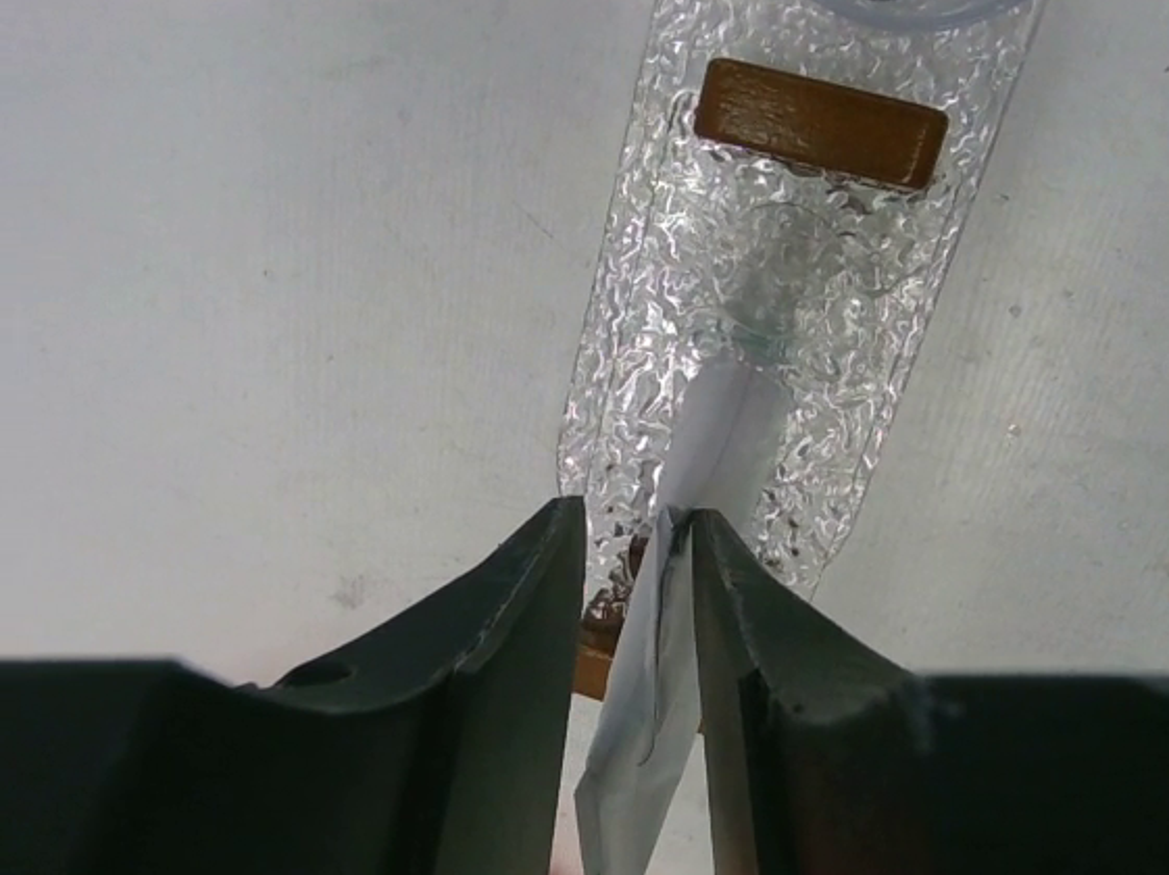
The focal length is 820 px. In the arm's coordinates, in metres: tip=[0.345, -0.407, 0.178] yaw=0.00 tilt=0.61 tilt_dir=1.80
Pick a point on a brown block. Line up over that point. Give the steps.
Brown block: at (807, 121)
Going straight down, the gripper lands at: (723, 354)
Offset right in the picture: about 0.026 m
Offset up in the picture: about 0.073 m
Picture right, in the arm's axes = (cos(yaw), sin(yaw)) = (cos(0.00), sin(0.00)) = (1.000, 0.000)
Picture up, in the arm's axes = (-sin(yaw), cos(yaw)) = (0.000, 1.000)
Move = offset right * picture right + offset up * picture up = 0.026 * (1.000, 0.000) + 0.073 * (0.000, 1.000) = (0.026, 0.073) m
New position = tip + move = (0.345, -0.407) + (0.026, 0.073) = (0.371, -0.334) m
Length of the move = sqrt(0.026^2 + 0.073^2) = 0.077 m
Lined up before the move (within 0.02 m)? 0.077 >= 0.02, so no
